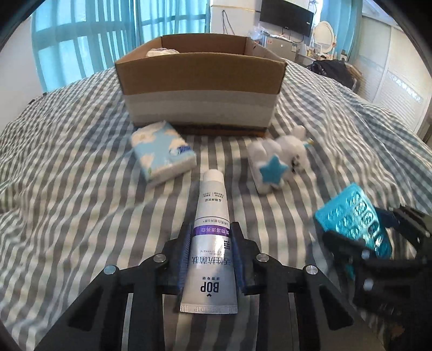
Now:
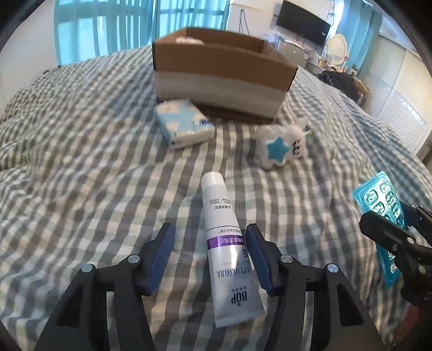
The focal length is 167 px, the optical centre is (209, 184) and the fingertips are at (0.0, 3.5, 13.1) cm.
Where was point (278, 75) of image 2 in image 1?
[265, 76]
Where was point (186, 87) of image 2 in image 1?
[162, 108]
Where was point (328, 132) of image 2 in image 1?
[331, 133]
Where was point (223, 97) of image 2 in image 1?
[206, 112]
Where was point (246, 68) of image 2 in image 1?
[226, 74]
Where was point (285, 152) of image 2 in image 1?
[282, 172]
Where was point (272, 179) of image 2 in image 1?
[269, 206]
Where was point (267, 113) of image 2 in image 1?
[258, 123]
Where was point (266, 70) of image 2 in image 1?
[250, 72]
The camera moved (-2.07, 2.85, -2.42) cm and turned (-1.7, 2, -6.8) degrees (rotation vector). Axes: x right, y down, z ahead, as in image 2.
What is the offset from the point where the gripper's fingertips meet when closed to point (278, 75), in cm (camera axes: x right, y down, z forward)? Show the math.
In image 1: (265, 76)
Lens distortion: too large to triangulate
Depth ≈ 16.0 cm
Right of the camera ≈ 8.5 cm
Down from the camera ≈ -13.5 cm
From the fingertips = (right, down, depth) − fingertips = (8.5, -13.5, 16.0) − (0.0, 3.5, 13.1) = (8.5, -17.0, 2.9) cm
Between the fingers? no
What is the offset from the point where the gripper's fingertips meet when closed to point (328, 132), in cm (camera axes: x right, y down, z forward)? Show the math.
In image 1: (331, 133)
Lens distortion: too large to triangulate
Depth ≈ 22.3 cm
Right of the camera ≈ 20.7 cm
Down from the camera ≈ -9.0 cm
From the fingertips = (right, down, depth) − fingertips = (20.7, -9.0, 22.3) − (0.0, 3.5, 13.1) = (20.7, -12.5, 9.2) cm
Between the fingers? no
